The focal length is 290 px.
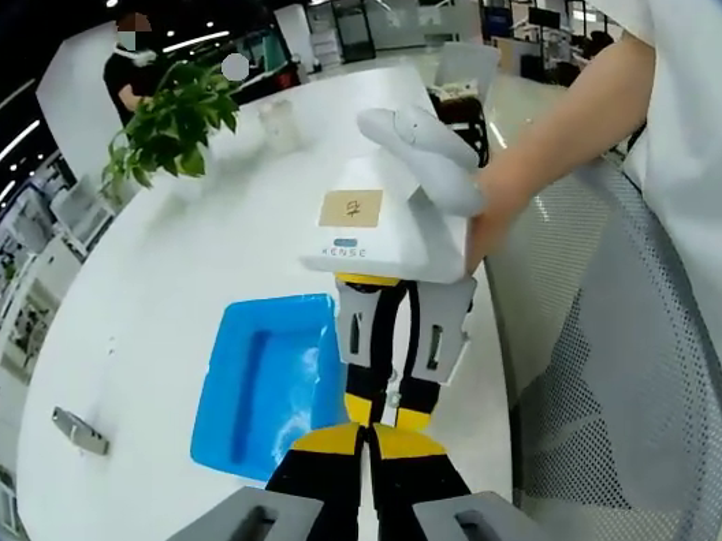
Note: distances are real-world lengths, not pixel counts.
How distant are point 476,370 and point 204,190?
714 millimetres

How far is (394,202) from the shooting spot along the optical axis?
96 millimetres

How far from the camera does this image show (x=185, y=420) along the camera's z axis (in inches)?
9.93

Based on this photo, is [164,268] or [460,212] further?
[164,268]

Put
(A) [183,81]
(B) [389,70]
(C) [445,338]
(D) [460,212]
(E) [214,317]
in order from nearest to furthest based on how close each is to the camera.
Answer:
(D) [460,212] < (C) [445,338] < (E) [214,317] < (A) [183,81] < (B) [389,70]

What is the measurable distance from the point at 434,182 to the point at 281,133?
0.627 metres

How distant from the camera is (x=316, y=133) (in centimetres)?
70.5

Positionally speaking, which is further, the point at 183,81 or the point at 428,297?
the point at 183,81

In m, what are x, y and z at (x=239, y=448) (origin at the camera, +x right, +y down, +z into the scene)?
(-0.117, 0.167, 0.218)

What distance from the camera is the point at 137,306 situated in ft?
1.336

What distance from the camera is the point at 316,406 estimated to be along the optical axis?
0.650 feet

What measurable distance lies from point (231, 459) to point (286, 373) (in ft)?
0.345

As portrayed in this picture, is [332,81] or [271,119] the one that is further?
[332,81]

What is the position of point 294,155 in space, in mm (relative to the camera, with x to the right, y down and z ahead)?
(-157, -273, 631)

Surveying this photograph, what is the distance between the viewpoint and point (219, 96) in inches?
19.55

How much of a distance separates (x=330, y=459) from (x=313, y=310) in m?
0.202

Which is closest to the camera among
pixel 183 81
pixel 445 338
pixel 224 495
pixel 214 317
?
pixel 445 338

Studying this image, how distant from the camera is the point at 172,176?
0.846 metres

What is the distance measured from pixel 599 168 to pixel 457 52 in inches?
48.40

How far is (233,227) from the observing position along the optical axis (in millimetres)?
479

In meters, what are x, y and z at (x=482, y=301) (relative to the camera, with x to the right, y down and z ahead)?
(0.125, 0.031, 0.278)

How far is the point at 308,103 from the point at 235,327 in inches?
40.29

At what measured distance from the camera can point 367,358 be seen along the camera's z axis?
0.171m
